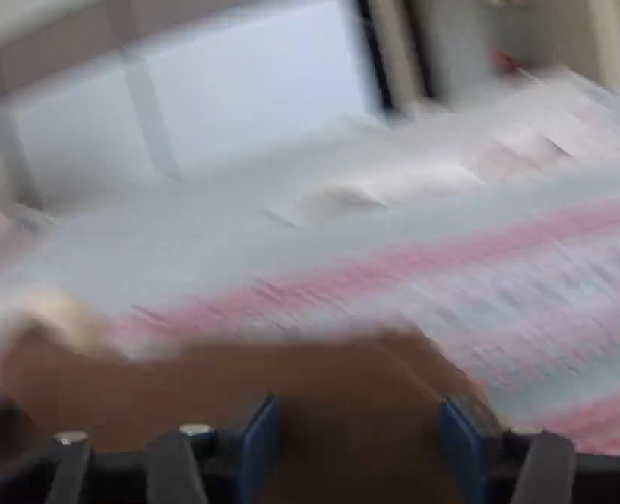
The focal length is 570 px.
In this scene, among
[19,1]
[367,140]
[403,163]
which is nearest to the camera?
[403,163]

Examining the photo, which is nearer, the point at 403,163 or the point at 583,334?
the point at 583,334

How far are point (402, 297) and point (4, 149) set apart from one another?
7.762 ft

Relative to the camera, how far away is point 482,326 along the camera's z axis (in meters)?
0.379

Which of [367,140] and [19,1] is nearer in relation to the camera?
[367,140]

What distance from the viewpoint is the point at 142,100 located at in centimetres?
217.3

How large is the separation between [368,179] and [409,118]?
1.688ft

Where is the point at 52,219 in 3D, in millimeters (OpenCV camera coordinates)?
(-737, -98, 1503)

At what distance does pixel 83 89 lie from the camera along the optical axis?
2.174 m

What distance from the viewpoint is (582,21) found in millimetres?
1914

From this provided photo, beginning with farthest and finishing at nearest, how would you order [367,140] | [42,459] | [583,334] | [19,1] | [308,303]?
1. [19,1]
2. [367,140]
3. [308,303]
4. [583,334]
5. [42,459]

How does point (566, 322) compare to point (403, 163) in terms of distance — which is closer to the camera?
point (566, 322)

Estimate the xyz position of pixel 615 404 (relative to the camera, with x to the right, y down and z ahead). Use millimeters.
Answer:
(161, 80, 262)

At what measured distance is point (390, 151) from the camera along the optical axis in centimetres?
96.9

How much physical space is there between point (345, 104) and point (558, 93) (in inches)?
47.99

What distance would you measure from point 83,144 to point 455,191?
6.501 ft

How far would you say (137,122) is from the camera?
220.6 centimetres

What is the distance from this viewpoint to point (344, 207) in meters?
0.766

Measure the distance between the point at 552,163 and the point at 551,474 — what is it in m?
0.703

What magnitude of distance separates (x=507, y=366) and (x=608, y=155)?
1.552 feet

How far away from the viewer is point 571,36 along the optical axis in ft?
6.770

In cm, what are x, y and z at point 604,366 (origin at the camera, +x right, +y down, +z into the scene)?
(17.0, 6.6, 29.4)

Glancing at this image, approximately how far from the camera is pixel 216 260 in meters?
0.719
